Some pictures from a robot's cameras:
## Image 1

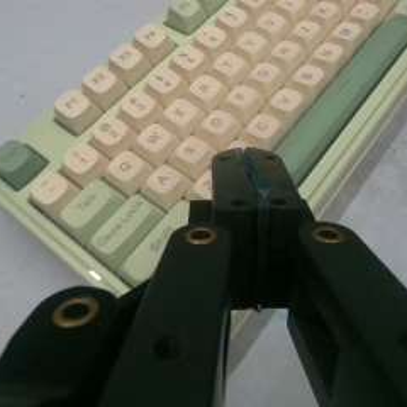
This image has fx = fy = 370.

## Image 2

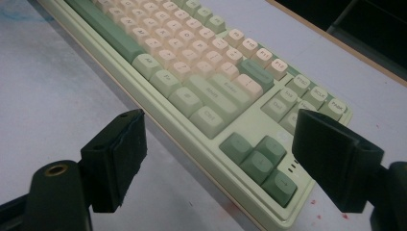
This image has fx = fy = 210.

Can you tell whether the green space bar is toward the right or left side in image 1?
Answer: right
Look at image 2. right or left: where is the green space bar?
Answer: left
